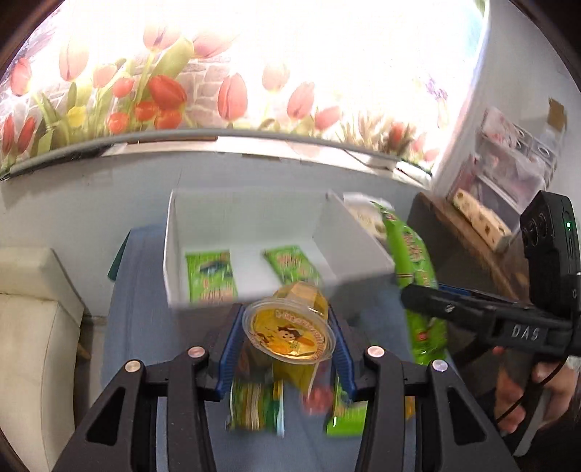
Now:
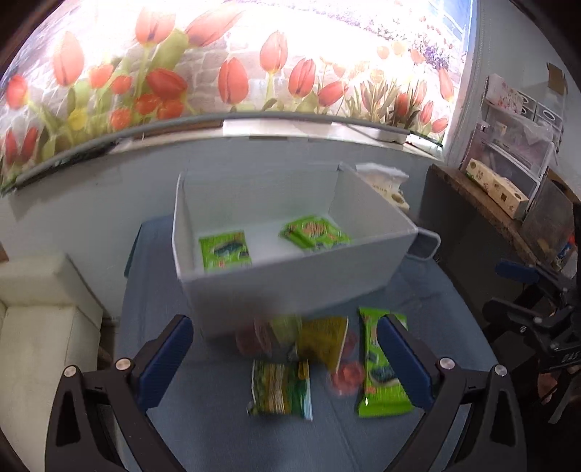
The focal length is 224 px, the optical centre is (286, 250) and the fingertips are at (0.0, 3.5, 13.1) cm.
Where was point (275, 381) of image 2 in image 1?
[251, 399]
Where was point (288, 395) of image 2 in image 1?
[263, 412]
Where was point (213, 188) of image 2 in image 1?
[203, 208]
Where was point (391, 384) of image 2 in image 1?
[359, 407]
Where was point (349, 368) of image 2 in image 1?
[320, 392]
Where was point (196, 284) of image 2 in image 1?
[182, 301]
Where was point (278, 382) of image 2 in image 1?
[254, 400]
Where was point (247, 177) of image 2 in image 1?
[237, 201]
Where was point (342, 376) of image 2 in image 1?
[314, 398]
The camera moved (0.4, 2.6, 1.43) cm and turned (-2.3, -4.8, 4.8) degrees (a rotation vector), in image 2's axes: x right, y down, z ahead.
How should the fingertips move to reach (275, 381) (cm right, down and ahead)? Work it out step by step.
In image 1: (251, 399)
Lens distortion: too large to triangulate
Depth by eye ≈ 20.3 cm
Right of the camera ≈ -1.1 cm
Down from the camera ≈ 13.4 cm
From the fingertips = (right, down, depth) - fingertips = (-1.1, 13.4, 20.3) - (0.0, 3.5, 13.1) = (-1.1, 9.9, 7.2) cm
Would the fingertips close on that exact spot? no
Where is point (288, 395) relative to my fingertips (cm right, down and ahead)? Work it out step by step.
In image 1: (263, 412)
Lens distortion: too large to triangulate
Depth by eye ≈ 19.8 cm
Right of the camera ≈ 0.2 cm
Down from the camera ≈ 15.1 cm
From the fingertips = (right, down, depth) - fingertips = (0.2, 15.1, 19.8) - (0.0, 3.5, 13.1) = (0.2, 11.6, 6.7) cm
Would the fingertips close on that exact spot? no
